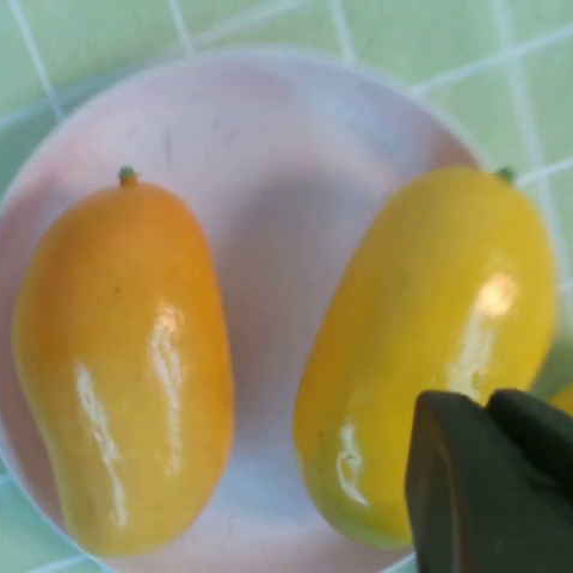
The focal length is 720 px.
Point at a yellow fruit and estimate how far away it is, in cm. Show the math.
Location: (429, 324)
Edge pixels: (327, 519), (518, 191)
Size in the image = √((518 - 327)² + (519 - 191)²) = 380 px
Real size ≈ 10.7 cm
Depth = focal length × real size / size in the image = 720 × 10.7 / 380 = 20.3 cm
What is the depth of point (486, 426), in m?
0.10
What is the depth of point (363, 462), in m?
0.20
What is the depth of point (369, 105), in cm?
22.3
